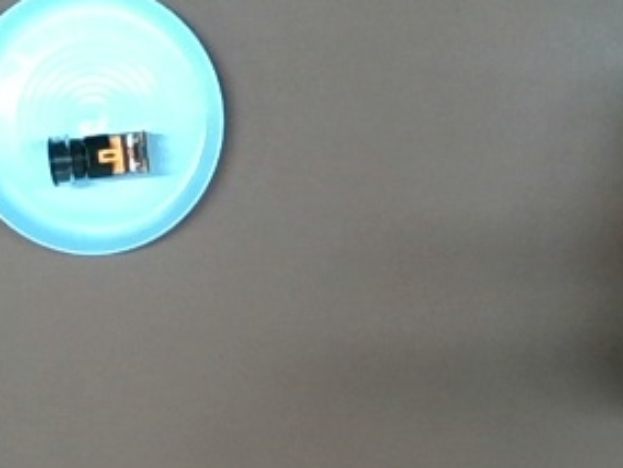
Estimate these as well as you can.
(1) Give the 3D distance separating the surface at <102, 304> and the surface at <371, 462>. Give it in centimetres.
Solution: 23.3
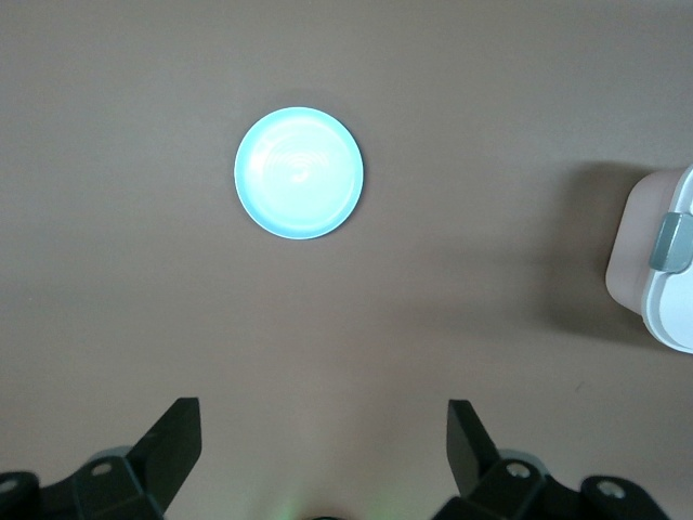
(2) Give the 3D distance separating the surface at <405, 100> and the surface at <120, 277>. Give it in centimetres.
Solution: 51.0
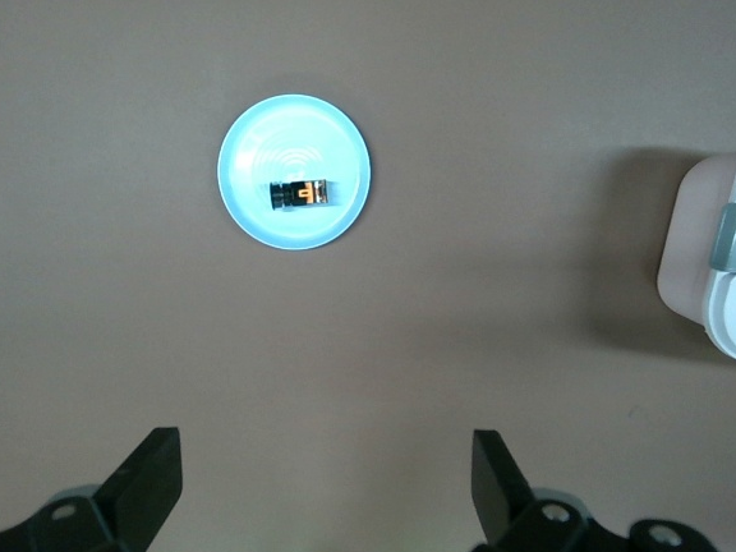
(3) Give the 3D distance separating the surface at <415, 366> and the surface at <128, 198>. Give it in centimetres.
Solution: 42.6
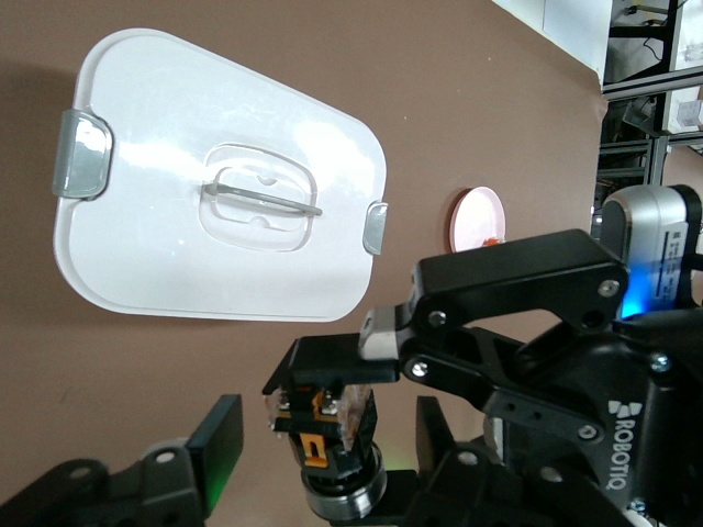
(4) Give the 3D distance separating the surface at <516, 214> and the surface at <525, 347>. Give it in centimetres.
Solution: 91.9
